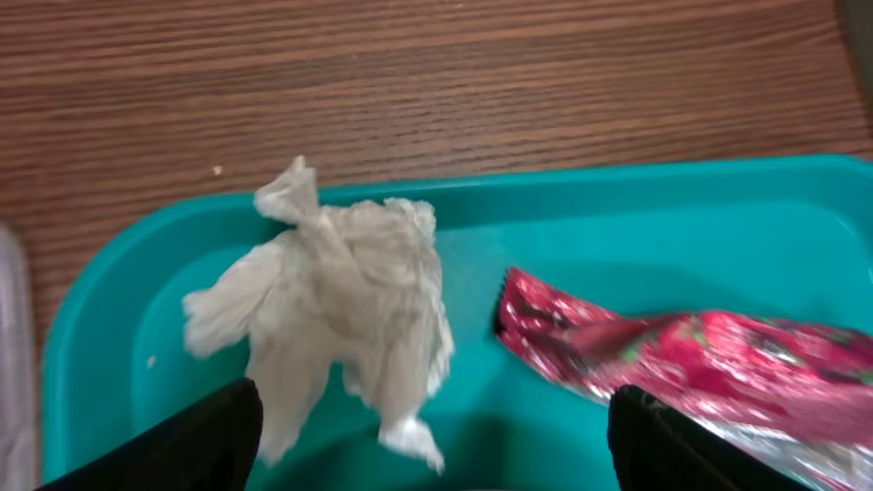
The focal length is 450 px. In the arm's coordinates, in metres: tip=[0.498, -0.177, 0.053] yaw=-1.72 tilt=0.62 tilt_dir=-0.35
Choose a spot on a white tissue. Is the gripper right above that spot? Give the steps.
White tissue: pixel (329, 295)
Spot straight below the gripper: (419, 382)
Offset right in the picture ≈ -0.025 m
Offset up in the picture ≈ 0.025 m
Picture right, in the arm's axes = (cos(yaw), sin(yaw)) = (cos(-1.72), sin(-1.72)) = (-0.149, -0.989)
Picture up, in the arm's axes = (-sin(yaw), cos(yaw)) = (0.989, -0.149)
Move = offset right × picture right + offset up × picture up = -0.025 × (-0.149, -0.989) + 0.025 × (0.989, -0.149) = (0.028, 0.021) m
New position = tip + move = (0.498, -0.177) + (0.028, 0.021) = (0.526, -0.156) m
Length of the move = √(0.028² + 0.021²) = 0.035 m
Lined up (within 0.02 m)? 0.035 ≥ 0.02, so no
